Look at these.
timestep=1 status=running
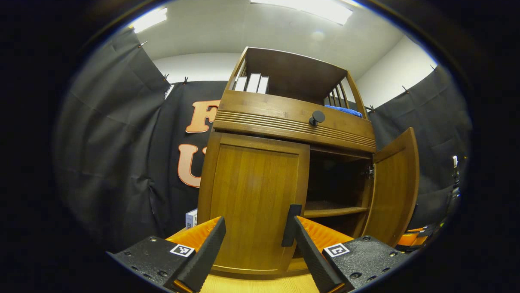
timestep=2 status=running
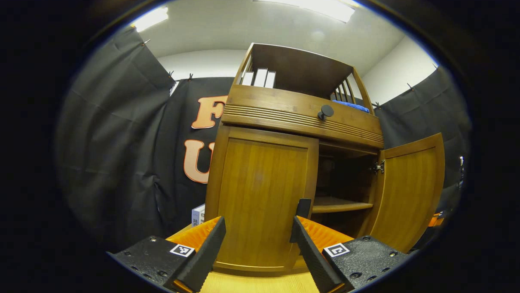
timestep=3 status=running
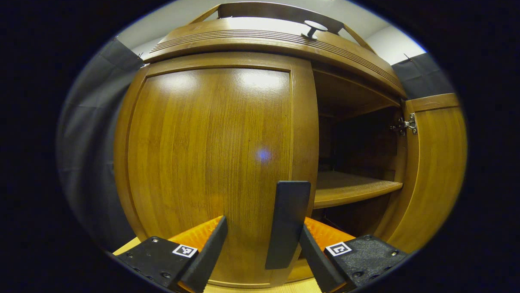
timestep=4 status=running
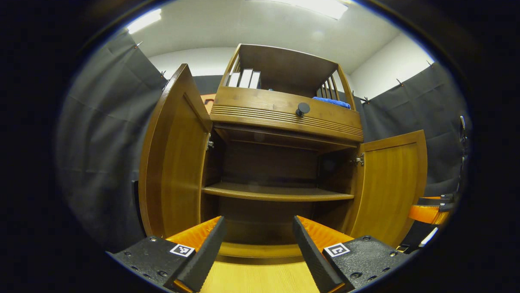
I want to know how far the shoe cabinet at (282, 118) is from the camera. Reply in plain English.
The camera depth at the shoe cabinet at (282, 118) is 40.9 centimetres.
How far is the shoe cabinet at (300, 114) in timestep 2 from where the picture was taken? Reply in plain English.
Seen from the camera, the shoe cabinet at (300, 114) in timestep 2 lies at a depth of 36.7 centimetres.
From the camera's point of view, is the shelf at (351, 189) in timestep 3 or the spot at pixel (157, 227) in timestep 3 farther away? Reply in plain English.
Of the spot at pixel (157, 227) in timestep 3 and the shelf at (351, 189) in timestep 3, the one with the larger depth is the shelf at (351, 189) in timestep 3.
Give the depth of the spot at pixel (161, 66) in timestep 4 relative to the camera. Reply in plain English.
From where the picture was taken, the spot at pixel (161, 66) in timestep 4 is about 143.9 centimetres away.
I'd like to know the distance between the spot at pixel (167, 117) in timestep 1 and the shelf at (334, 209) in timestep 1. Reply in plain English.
The actual distance between the spot at pixel (167, 117) in timestep 1 and the shelf at (334, 209) in timestep 1 is close to 119.7 centimetres.
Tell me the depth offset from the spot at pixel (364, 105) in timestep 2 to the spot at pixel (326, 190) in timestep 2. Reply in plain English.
Relative to the camera, the spot at pixel (326, 190) in timestep 2 is deeper than the spot at pixel (364, 105) in timestep 2 by 20.3 centimetres.
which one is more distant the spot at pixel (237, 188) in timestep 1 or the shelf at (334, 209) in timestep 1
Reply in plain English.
When the spot at pixel (237, 188) in timestep 1 and the shelf at (334, 209) in timestep 1 are compared by camera distance, the farther is the shelf at (334, 209) in timestep 1.
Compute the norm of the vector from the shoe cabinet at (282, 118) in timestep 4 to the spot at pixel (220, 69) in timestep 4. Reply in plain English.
The shoe cabinet at (282, 118) in timestep 4 and the spot at pixel (220, 69) in timestep 4 are 156.8 centimetres apart.
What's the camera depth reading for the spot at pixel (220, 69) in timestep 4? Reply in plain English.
The camera sees the spot at pixel (220, 69) in timestep 4 at a depth of 145.3 centimetres.
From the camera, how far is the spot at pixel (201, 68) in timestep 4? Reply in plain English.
The image puts the spot at pixel (201, 68) in timestep 4 at a depth of 146.2 centimetres.
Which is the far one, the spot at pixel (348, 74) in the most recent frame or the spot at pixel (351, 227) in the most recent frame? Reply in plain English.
Of the spot at pixel (348, 74) in the most recent frame and the spot at pixel (351, 227) in the most recent frame, the one farther from the camera is the spot at pixel (348, 74) in the most recent frame.
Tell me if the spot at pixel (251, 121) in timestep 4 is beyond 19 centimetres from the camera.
yes
